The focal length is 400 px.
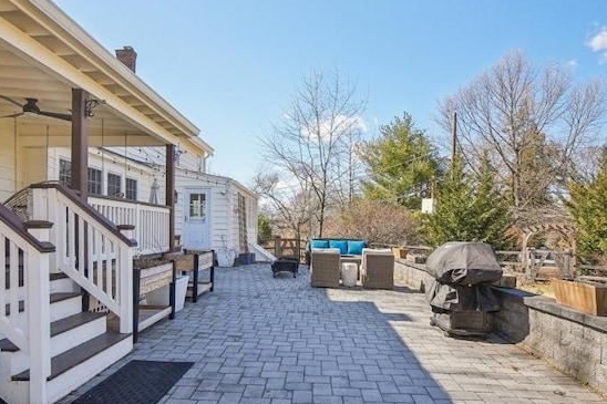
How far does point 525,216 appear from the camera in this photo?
649 inches

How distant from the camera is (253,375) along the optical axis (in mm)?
3459

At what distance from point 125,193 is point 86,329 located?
6554 mm

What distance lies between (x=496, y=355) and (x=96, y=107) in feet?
18.5

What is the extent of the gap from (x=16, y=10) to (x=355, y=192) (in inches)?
668

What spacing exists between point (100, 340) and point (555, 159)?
2050 centimetres

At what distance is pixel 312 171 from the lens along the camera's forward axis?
56.2 ft

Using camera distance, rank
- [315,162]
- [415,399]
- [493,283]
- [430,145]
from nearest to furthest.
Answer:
[415,399] < [493,283] < [315,162] < [430,145]

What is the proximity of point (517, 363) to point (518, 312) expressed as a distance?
80 cm

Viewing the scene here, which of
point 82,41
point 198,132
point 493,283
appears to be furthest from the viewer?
point 198,132

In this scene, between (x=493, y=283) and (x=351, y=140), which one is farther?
(x=351, y=140)

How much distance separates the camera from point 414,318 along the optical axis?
581 cm

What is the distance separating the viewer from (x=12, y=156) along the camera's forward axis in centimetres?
637

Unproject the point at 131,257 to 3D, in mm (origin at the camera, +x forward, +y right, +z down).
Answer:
(4016, -1724, 555)

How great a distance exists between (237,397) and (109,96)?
386 cm

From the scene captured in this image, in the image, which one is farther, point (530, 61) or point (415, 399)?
point (530, 61)

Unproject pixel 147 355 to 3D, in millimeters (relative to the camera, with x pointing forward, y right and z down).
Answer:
(3952, -1534, 1519)

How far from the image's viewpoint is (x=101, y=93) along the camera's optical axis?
4.74 meters

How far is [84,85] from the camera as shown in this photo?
4363mm

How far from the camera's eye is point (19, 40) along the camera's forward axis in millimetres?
3294

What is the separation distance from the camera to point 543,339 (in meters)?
4.01

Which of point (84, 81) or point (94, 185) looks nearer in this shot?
point (84, 81)

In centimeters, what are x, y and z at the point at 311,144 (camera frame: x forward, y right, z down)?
(1712, 36, -246)
